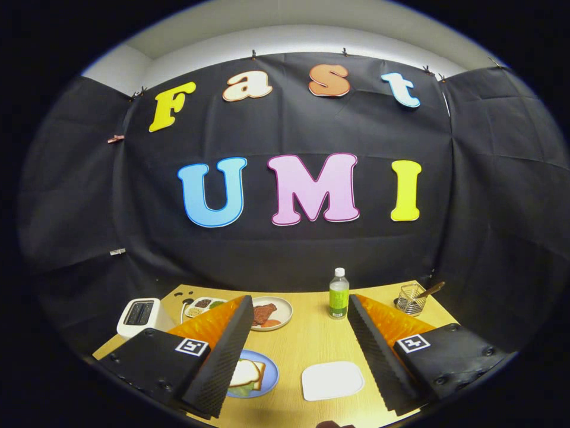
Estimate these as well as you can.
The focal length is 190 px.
Depth to the small sectioned dish at (x=202, y=306), please. Reply in plain English.
From where the picture was taken, the small sectioned dish at (x=202, y=306) is about 64 cm away.
which one closer to camera, the wooden utensil at (x=434, y=289) or the point at (x=167, y=146)? Reply in plain English.
Looking at the wooden utensil at (x=434, y=289) and the point at (x=167, y=146), the camera sits closer to the wooden utensil at (x=434, y=289).
From where the camera stands, is the point at (x=314, y=123) or the wooden table at (x=309, y=345) closer? Reply in plain English.
Comparing the point at (x=314, y=123) and the wooden table at (x=309, y=345), the smaller distance from the camera belongs to the wooden table at (x=309, y=345).
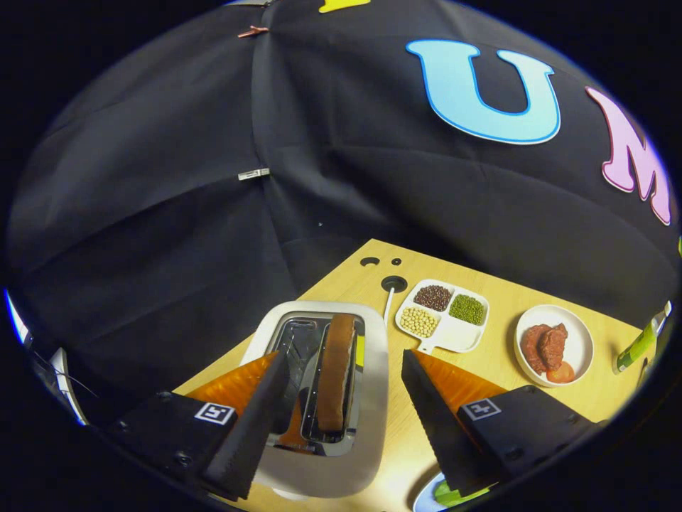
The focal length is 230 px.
Depth to the light wooden counter at (x=526, y=294), please. Reply in plain English.
From where the picture was taken, the light wooden counter at (x=526, y=294) is about 40 cm away.
which one closer to camera, the white divided dish at (x=455, y=334) or the point at (x=164, y=291)? Reply in plain English.
Looking at the white divided dish at (x=455, y=334) and the point at (x=164, y=291), the camera sits closer to the white divided dish at (x=455, y=334).
From where the camera stands, is the point at (x=523, y=168) or the point at (x=271, y=190) closer? Reply in plain English.
Comparing the point at (x=523, y=168) and the point at (x=271, y=190), the smaller distance from the camera belongs to the point at (x=523, y=168).
